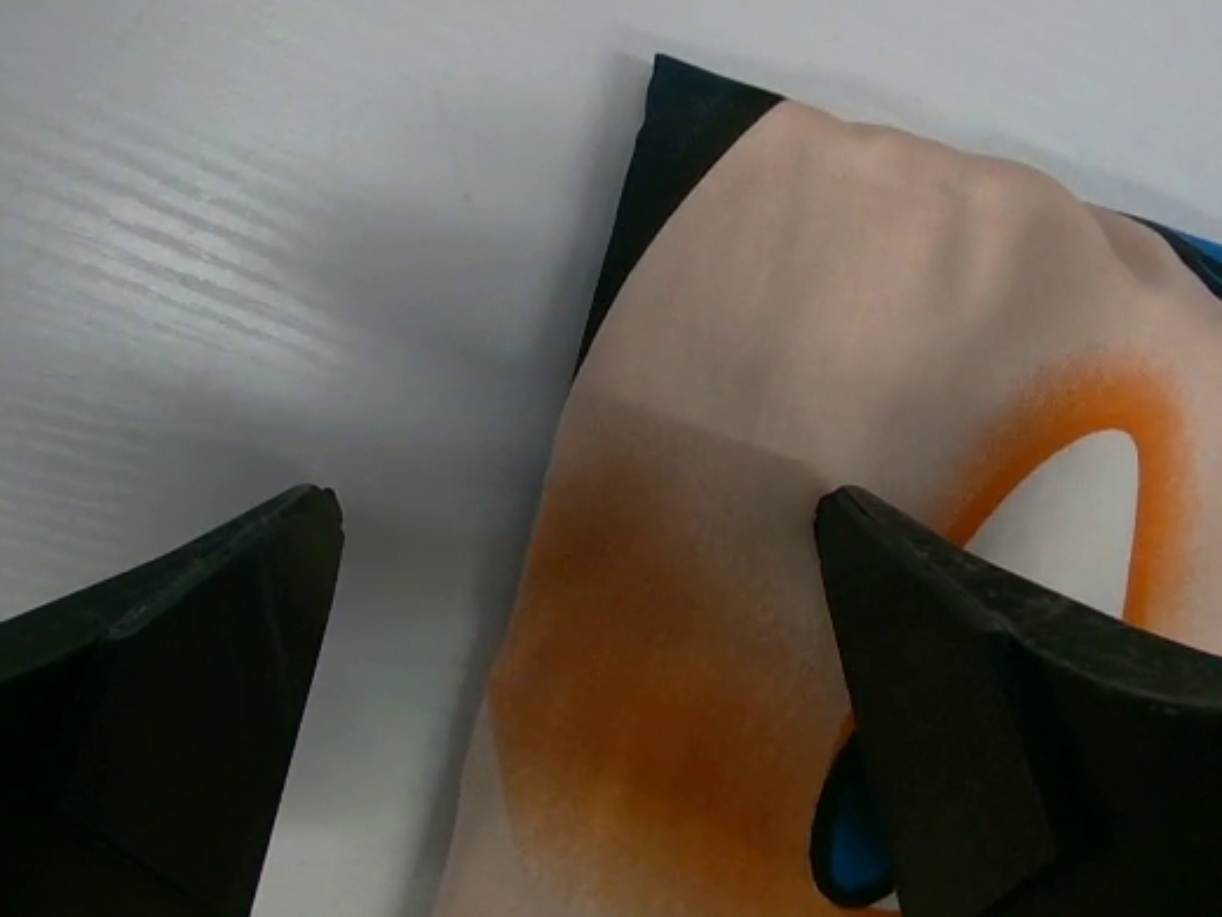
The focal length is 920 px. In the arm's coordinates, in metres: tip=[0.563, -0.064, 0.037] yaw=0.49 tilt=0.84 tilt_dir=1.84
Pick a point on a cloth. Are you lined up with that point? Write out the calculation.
Cloth: at (1105, 397)
Where the gripper would land if lowered vertically: (578, 497)
Offset right in the image ≈ 0.072 m
Offset up in the image ≈ 0.017 m
Image right, in the arm's axes = (cos(yaw), sin(yaw)) = (cos(0.49), sin(0.49)) = (0.882, 0.471)
Image up, in the arm's axes = (-sin(yaw), cos(yaw)) = (-0.471, 0.882)
Move = offset right × image right + offset up × image up = 0.072 × (0.882, 0.471) + 0.017 × (-0.471, 0.882) = (0.055, 0.049) m
New position = tip + move = (0.563, -0.064) + (0.055, 0.049) = (0.618, -0.015) m
Distance to move = √(0.055² + 0.049²) = 0.074 m
Lined up (within 0.02 m)? 0.074 ≥ 0.02, so no
